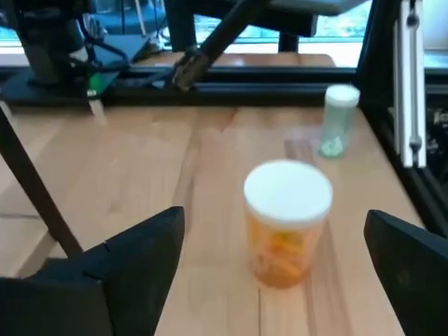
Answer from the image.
The white cap at (287,189) is approximately 4.4 cm in width.
The vector from the bottle at (342,97) to the white cap at (287,189) has a length of 12.3 cm.
The true width of the bottle at (342,97) is 2.2 cm.
The distance between the lens and the white cap at (287,189) is 15.5 cm.
